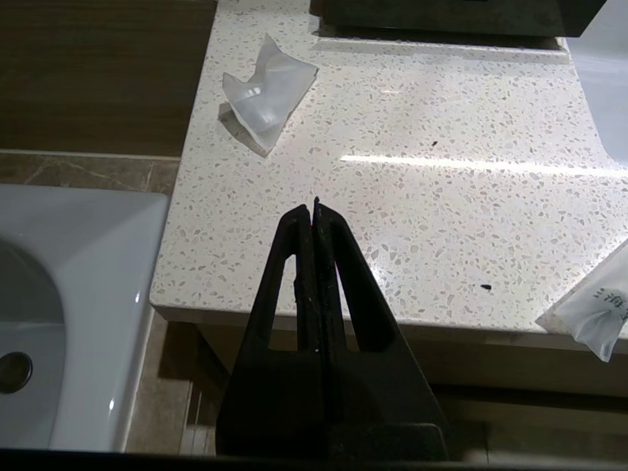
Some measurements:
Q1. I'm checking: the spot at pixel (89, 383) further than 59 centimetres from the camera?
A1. no

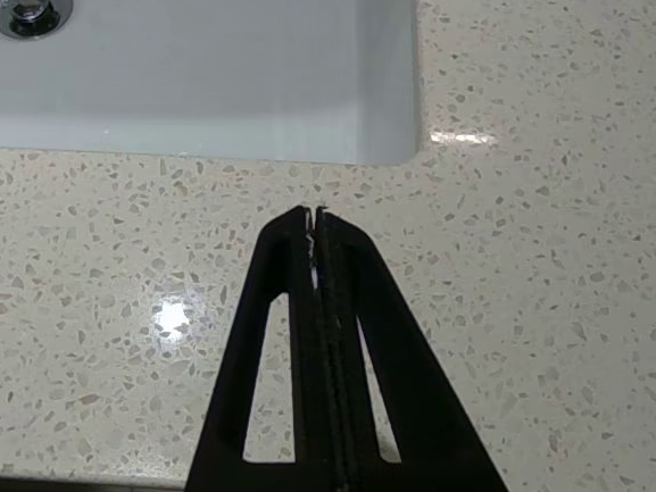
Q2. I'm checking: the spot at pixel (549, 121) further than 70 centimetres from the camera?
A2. no

